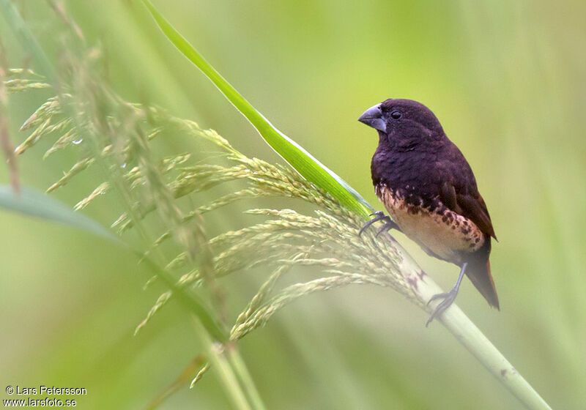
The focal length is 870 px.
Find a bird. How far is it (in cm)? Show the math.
Position in the image: (431, 195)
Edges: (384, 100), (499, 309)
Size in the image = sqrt((499 - 384)^2 + (309 - 100)^2) = 239 px
True size: about 9.6 cm
Depth = focal length * true size / size in the image = 870 * 9.6 / 239 = 34.9 cm
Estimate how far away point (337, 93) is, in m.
0.457
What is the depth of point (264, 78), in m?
0.417
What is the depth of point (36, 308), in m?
0.387
